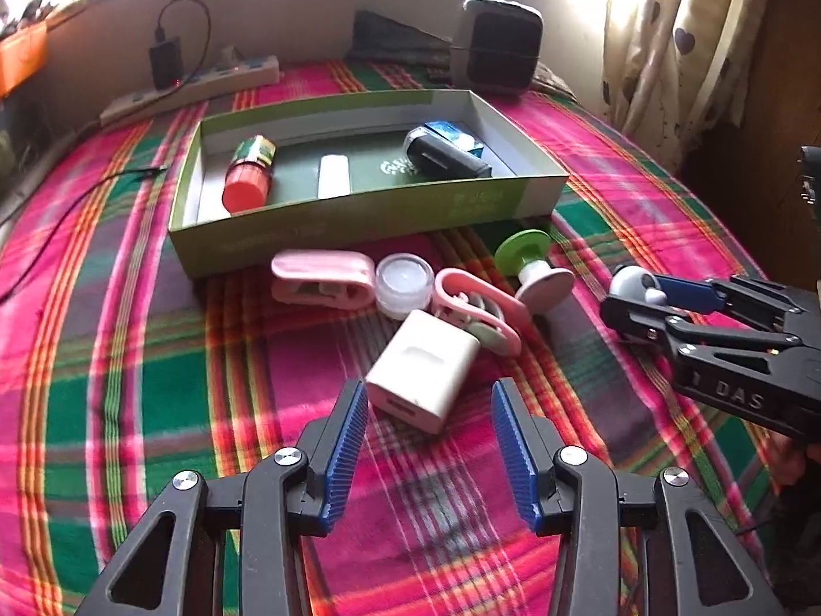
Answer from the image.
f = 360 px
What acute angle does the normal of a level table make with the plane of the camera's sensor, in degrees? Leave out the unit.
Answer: 53
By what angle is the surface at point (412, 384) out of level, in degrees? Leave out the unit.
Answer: 4
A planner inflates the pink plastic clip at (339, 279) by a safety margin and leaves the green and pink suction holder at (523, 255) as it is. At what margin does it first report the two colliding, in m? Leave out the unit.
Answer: 0.064
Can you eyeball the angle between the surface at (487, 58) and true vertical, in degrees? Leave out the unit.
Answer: 5
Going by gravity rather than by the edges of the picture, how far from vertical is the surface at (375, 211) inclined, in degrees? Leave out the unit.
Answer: 2
